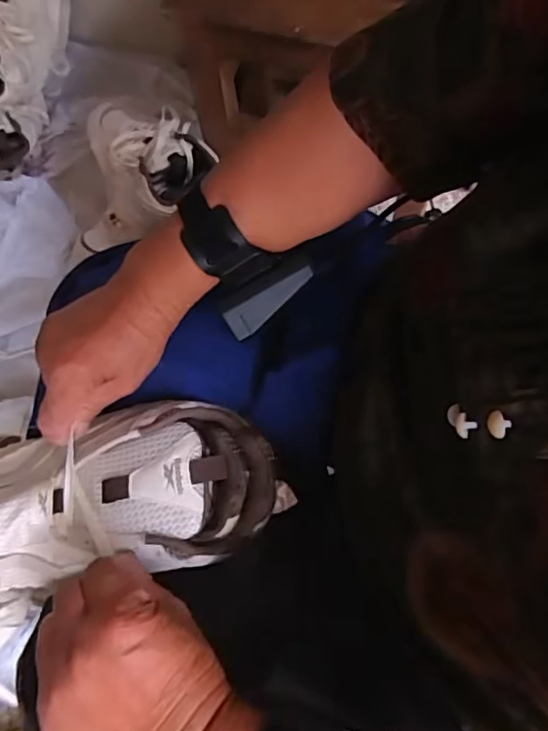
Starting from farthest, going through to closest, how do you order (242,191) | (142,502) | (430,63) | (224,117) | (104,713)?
1. (224,117)
2. (142,502)
3. (242,191)
4. (104,713)
5. (430,63)

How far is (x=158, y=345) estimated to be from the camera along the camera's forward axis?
1.293ft

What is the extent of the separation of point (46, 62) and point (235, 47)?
1.346 feet

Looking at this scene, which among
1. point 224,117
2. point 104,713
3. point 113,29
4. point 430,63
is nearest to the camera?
point 430,63

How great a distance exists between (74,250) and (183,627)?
0.721 m

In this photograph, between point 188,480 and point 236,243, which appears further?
point 188,480

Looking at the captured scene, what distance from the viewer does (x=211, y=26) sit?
545mm

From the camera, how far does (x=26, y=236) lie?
85.7cm

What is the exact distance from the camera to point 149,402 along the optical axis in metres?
0.441

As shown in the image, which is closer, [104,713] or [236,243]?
[104,713]

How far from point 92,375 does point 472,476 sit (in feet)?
0.759

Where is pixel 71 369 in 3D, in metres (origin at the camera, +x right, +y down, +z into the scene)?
(-0.121, -0.003, 0.363)

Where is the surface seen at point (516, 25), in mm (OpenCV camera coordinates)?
(100, -141, 218)

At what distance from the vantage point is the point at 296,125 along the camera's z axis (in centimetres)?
31.8

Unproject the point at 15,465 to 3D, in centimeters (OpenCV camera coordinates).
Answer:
(-18.6, 6.5, 44.5)

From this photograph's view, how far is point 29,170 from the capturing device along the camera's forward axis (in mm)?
954

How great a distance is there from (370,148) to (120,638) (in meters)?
0.287

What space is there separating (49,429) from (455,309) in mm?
266

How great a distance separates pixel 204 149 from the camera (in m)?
0.724

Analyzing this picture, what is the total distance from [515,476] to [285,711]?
183mm

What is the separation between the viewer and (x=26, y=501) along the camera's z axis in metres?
0.407

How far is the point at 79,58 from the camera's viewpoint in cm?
99.4

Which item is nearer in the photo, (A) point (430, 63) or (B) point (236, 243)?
(A) point (430, 63)
